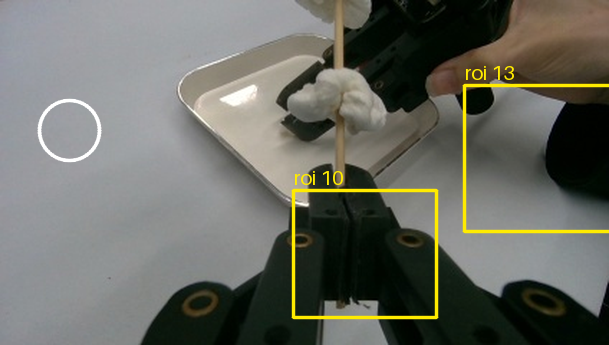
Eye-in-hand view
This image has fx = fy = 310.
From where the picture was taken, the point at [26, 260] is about 148 millimetres away.
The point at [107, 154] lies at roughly 194 millimetres from the camera.
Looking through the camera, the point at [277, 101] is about 231 millimetres away.
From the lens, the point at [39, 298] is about 139 millimetres away.
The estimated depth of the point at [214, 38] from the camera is 297 millimetres.
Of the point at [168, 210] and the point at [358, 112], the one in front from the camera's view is the point at [358, 112].
